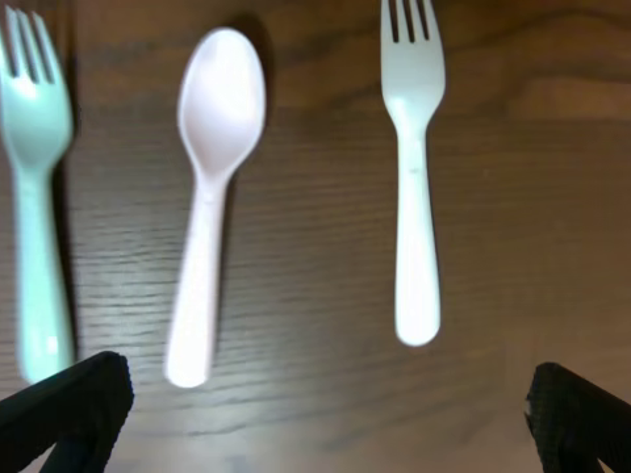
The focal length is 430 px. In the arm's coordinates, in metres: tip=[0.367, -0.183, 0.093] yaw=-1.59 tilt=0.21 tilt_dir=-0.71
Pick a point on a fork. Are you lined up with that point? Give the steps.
Fork: at (33, 97)
Where the gripper would land: (296, 251)
Error right in the picture ≈ -0.101 m
Error up in the picture ≈ 0.066 m
Picture right, in the arm's axes = (cos(yaw), sin(yaw)) = (cos(-1.59), sin(-1.59)) = (-0.019, -1.000)
Picture up, in the arm's axes = (-sin(yaw), cos(yaw)) = (1.000, -0.019)
Move = error right × picture right + error up × picture up = -0.101 × (-0.019, -1.000) + 0.066 × (1.000, -0.019) = (0.068, 0.100) m
New position = tip + move = (0.367, -0.183) + (0.068, 0.100) = (0.435, -0.083) m
Length of the move = √(0.068² + 0.100²) = 0.121 m
Lined up (within 0.02 m)? 0.121 ≥ 0.02, so no
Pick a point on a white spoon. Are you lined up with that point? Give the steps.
White spoon: at (222, 90)
Where the gripper would land: (296, 251)
Error right in the picture ≈ -0.027 m
Error up in the picture ≈ 0.069 m
Picture right, in the arm's axes = (cos(yaw), sin(yaw)) = (cos(-1.59), sin(-1.59)) = (-0.019, -1.000)
Picture up, in the arm's axes = (-sin(yaw), cos(yaw)) = (1.000, -0.019)
Move = error right × picture right + error up × picture up = -0.027 × (-0.019, -1.000) + 0.069 × (1.000, -0.019) = (0.070, 0.026) m
New position = tip + move = (0.367, -0.183) + (0.070, 0.026) = (0.437, -0.157) m
Length of the move = √(0.070² + 0.026²) = 0.075 m
Lined up (within 0.02 m)? 0.075 ≥ 0.02, so no
